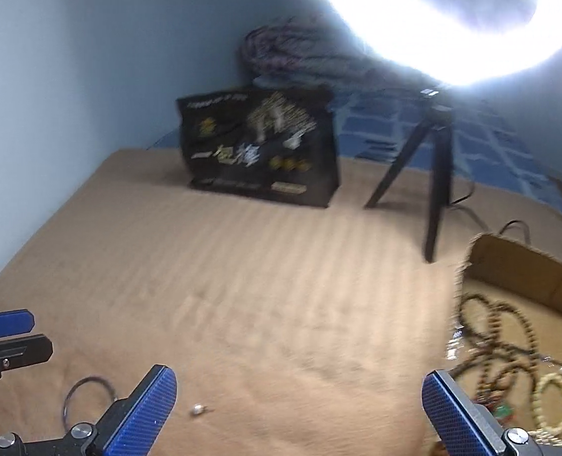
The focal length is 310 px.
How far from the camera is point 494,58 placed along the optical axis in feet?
0.703

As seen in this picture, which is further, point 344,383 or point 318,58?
point 318,58

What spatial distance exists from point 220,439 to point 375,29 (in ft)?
1.324

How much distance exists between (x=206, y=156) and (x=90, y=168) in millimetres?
341

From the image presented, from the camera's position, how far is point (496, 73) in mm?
223

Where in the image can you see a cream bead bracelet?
[553, 401]

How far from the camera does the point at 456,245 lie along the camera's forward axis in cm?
34.9

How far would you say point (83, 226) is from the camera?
44.6 cm

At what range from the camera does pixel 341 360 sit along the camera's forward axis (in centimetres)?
24.2

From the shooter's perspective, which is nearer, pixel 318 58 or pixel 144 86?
pixel 144 86

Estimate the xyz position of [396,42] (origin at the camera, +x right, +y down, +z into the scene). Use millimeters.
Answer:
(113, -197, 258)

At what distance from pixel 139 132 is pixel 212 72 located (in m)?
0.379

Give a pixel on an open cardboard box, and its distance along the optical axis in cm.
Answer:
(528, 267), 24.9 cm

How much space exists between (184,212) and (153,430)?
1.272 ft

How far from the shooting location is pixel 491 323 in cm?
23.5

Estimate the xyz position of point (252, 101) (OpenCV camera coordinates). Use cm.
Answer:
(-3.9, -17.2, 39.0)

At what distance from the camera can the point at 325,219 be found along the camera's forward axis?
0.402 m

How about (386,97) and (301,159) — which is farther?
(386,97)

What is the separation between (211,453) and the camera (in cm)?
18.3
